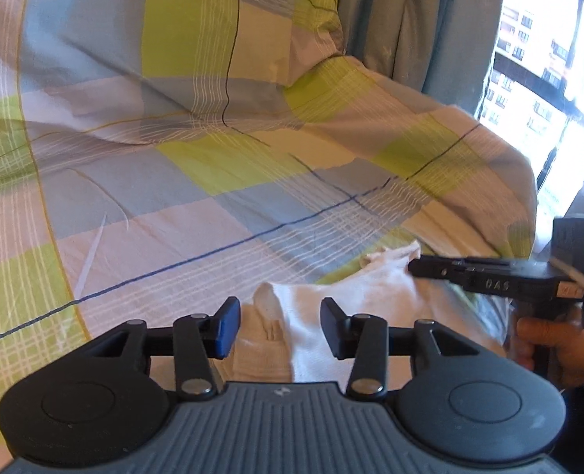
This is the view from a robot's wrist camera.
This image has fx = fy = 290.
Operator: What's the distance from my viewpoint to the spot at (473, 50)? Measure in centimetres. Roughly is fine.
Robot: ~45 cm.
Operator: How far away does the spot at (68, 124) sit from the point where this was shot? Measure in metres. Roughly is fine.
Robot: ~0.24 m.
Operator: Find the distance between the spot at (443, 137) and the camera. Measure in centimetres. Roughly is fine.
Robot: ~45 cm.
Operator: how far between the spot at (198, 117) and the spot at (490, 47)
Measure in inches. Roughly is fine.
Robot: ~25 in.
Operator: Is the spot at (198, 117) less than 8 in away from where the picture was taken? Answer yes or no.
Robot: No.
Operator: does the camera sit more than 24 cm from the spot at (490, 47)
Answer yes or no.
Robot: Yes.
